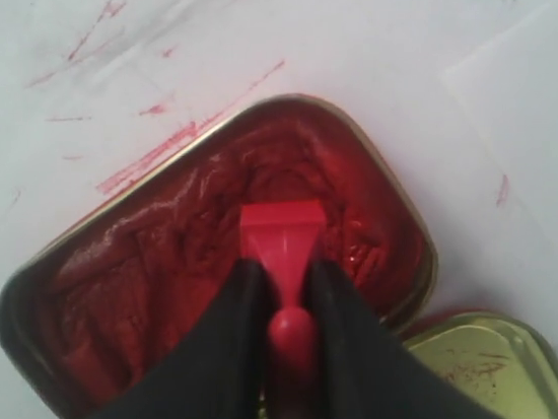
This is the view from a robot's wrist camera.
1. How far off is the spot at (53,214) from whoever took this picture, in inches?
7.0 inches
2. does the white paper seen at (541,105) exceed 10 inches in distance from the camera
nope
3. The open oval tin seen at (131,287) vs the spot at (341,283): is the first one farther from the camera?
yep
4. For this image, determine the depth of the red stamp seen at (280,232). (Unit: inches)
4.7 inches
5. How far is the spot at (296,173) from where the picture was taken, in inches?
6.3 inches
